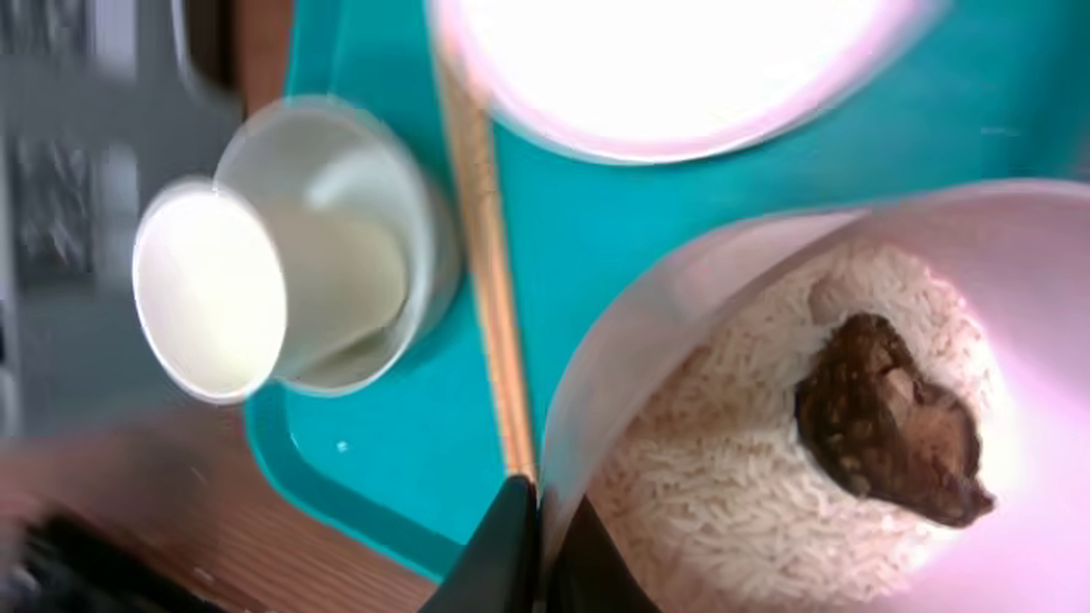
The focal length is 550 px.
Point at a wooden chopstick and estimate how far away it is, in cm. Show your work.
Position in the image: (467, 121)
Edge pixels: (468, 266), (509, 259)
Apparent size = sqrt((509 - 468)^2 + (266 - 259)^2) = 42 px
Real size: about 1.9 cm
Distance = focal length * real size / apparent size = 550 * 1.9 / 42 = 24.9 cm
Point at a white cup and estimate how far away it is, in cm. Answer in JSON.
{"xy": [266, 283], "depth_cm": 18.3}
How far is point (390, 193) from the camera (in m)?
0.250
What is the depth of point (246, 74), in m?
0.287
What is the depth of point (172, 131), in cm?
26.5
